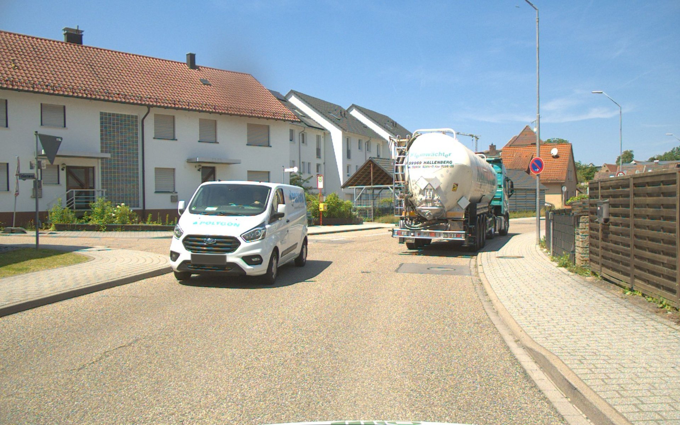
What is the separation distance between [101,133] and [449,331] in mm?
26156

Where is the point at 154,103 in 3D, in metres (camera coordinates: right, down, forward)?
(-10.05, -5.29, 30.17)

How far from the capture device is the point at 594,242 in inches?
472

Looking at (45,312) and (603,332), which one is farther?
(45,312)

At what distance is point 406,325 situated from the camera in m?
7.50

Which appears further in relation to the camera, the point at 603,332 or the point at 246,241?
the point at 246,241

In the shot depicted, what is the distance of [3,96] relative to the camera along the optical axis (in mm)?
25704

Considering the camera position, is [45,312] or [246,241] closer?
[45,312]

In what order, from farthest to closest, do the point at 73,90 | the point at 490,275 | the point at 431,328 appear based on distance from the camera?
the point at 73,90
the point at 490,275
the point at 431,328

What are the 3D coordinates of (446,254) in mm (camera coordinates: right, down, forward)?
(3220, 1381, 18287)

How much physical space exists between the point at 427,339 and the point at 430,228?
1153 cm

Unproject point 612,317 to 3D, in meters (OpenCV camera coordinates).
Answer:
(3.46, 1.35, 7.43)

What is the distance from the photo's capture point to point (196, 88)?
33883 mm

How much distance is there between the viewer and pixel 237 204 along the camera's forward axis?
38.6 ft

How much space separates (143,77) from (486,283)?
26495 mm

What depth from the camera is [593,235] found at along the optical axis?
12.1m

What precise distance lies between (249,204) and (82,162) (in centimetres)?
1923

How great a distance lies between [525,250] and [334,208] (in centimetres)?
1921

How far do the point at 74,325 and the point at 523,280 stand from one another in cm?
818

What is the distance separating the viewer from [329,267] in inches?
557

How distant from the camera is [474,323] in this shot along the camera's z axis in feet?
25.2

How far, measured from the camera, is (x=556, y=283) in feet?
35.1

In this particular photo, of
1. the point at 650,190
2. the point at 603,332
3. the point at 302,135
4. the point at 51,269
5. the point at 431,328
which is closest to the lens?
the point at 603,332
